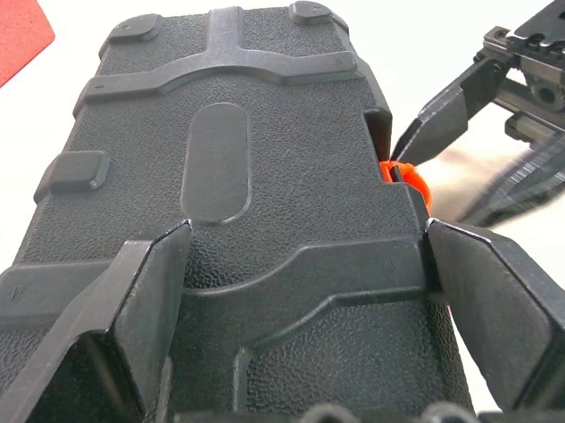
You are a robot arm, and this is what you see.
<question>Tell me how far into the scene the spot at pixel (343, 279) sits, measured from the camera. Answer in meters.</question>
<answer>0.096 m, roughly.</answer>
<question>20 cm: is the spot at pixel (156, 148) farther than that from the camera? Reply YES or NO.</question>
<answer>NO</answer>
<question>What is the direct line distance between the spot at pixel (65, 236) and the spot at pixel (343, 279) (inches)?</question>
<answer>About 3.5 in, straight-line.</answer>
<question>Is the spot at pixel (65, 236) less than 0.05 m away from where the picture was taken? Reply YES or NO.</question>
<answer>NO</answer>
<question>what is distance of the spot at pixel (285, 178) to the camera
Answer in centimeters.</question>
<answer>Roughly 12.1 cm.</answer>
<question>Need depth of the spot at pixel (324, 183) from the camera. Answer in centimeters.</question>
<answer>Depth: 11.8 cm.</answer>
